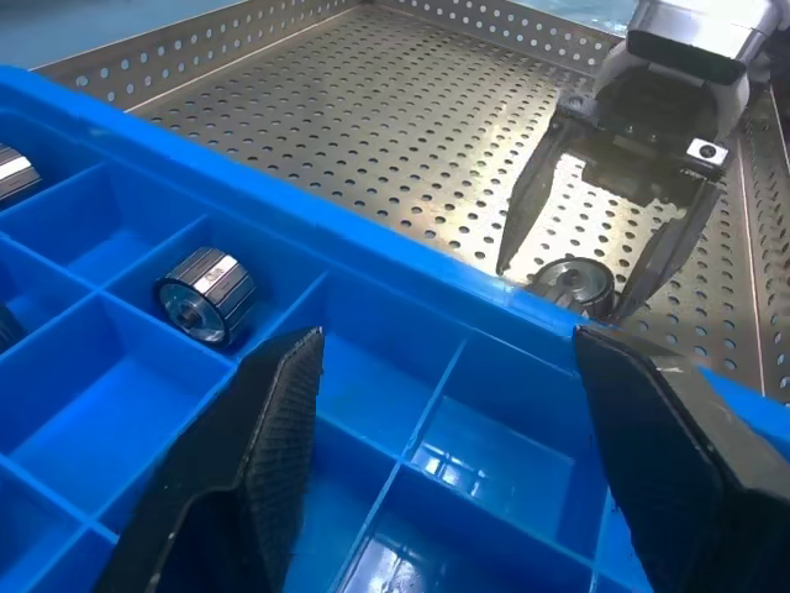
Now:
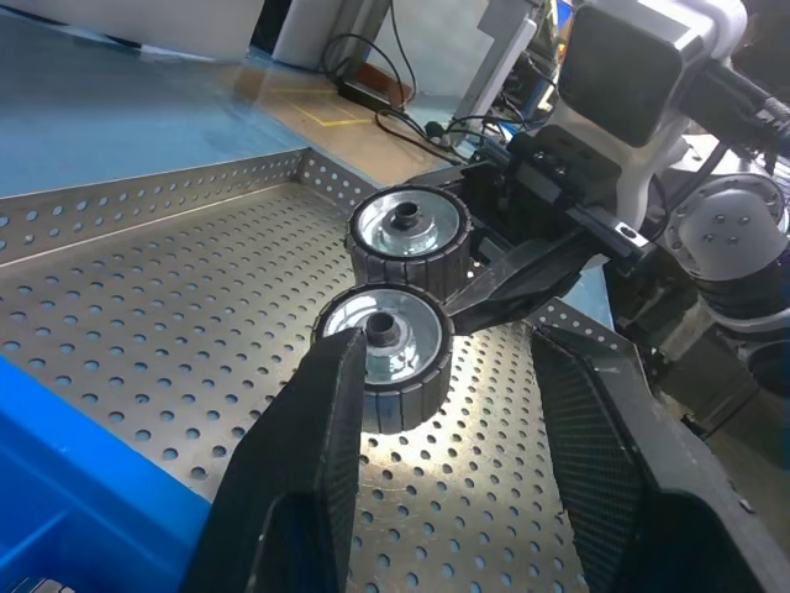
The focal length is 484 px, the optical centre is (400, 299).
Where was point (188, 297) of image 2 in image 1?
[281, 109]
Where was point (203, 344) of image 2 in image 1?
[299, 141]
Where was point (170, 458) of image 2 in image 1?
hidden
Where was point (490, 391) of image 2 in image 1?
hidden
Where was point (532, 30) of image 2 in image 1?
out of view
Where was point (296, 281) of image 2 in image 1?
[377, 85]
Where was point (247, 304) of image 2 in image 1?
[333, 108]
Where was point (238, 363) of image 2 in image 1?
[332, 151]
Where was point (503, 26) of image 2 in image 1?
out of view
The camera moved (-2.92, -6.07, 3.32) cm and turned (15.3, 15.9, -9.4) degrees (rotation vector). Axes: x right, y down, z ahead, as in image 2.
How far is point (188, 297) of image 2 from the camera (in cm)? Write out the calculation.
In image 1: (281, 109)
Lens distortion: small
Without the rotation = (281, 109) rotated by (-15.3, -15.9, 9.4) degrees = (164, 207)
Disparity in y = 207 − 297 = -90 px
Pixels from centre = 207 − 299 = -92 px
Depth = (focal length × move down − pixels from centre × move ahead) / disparity = (484 × (-6.07) − (-92) × 3.32) / (-90) = (-2937.88 − (-305.44)) / (-90) = -2632.44 / (-90) = 29.2 cm
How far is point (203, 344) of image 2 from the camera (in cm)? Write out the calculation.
In image 1: (299, 141)
Lens distortion: small
Without the rotation = (299, 141) rotated by (-15.3, -15.9, 9.4) degrees = (175, 242)
Disparity in y = 242 − 344 = -102 px
Pixels from centre = 242 − 299 = -57 px
Depth = (focal length × move down − pixels from centre × move ahead) / disparity = (484 × (-6.07) − (-57) × 3.32) / (-102) = (-2937.88 − (-189.24)) / (-102) = -2748.64 / (-102) = 26.9 cm
